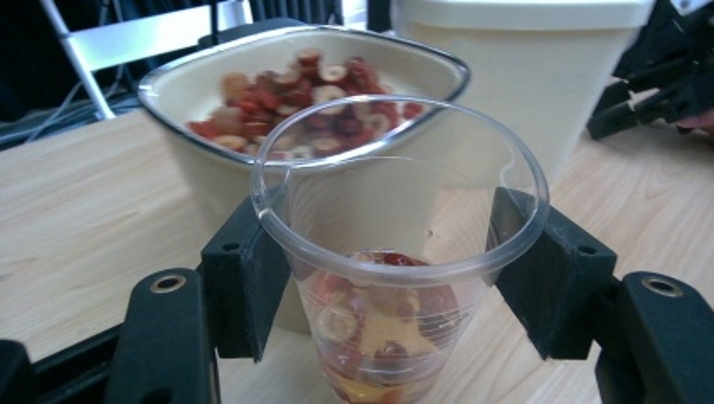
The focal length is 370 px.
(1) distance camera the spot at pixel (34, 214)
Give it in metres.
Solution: 0.303
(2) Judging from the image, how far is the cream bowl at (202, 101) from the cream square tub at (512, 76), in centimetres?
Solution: 19.9
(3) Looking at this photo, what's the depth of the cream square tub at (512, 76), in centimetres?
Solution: 24.7
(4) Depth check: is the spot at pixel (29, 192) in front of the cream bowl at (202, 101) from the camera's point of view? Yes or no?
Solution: no
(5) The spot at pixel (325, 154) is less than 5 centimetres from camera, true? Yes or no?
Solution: no
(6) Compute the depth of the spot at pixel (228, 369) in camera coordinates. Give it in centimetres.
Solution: 20.5
